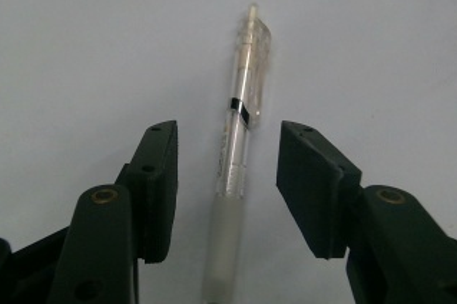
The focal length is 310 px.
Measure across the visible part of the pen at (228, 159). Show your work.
True size: about 1.1 cm
Edges: (219, 158), (245, 162)
Size in the image = sqrt((245 - 219)^2 + (162 - 158)^2) = 26 px
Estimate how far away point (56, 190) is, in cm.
13.9
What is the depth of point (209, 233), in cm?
13.1
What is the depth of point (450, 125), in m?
0.139
